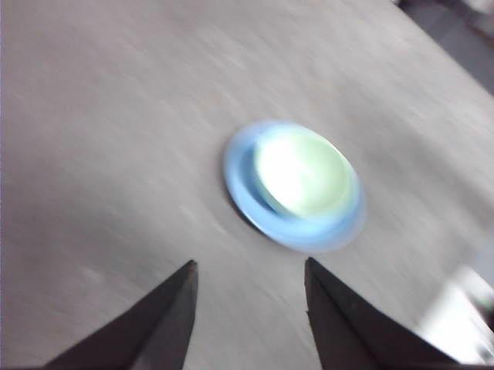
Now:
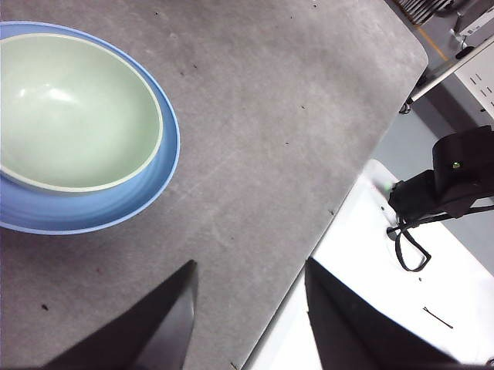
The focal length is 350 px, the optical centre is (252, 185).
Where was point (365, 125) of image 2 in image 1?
[468, 239]
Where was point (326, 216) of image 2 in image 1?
hidden
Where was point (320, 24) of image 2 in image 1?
[423, 136]
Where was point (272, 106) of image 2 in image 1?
[367, 221]
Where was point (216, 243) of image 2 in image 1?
[307, 353]
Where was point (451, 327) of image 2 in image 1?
out of view
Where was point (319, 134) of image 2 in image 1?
[414, 249]
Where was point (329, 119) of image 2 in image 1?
[426, 233]
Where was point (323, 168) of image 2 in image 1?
[417, 285]
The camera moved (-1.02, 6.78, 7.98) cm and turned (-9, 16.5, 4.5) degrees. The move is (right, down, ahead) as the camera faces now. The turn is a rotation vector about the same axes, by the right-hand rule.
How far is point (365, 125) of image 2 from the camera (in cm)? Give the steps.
In image 1: (468, 239)
Lens distortion: small
With the camera's turn undone = (468, 239) rotated by (9, -16.5, -4.5) degrees = (347, 169)
Disparity in y = 169 - 125 = 44 px
Pixels from centre = 169 - 185 = -16 px
Depth = (focal length * move down - pixels from centre * move ahead) / disparity = (350 * 6.78 - (-16) * 7.98) / 44 = (2373 - (-127.68)) / 44 = 2500.68 / 44 = 56.8 cm
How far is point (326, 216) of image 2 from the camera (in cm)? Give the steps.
In image 1: hidden, so can't triangulate
Estimated depth ~ 44.0 cm
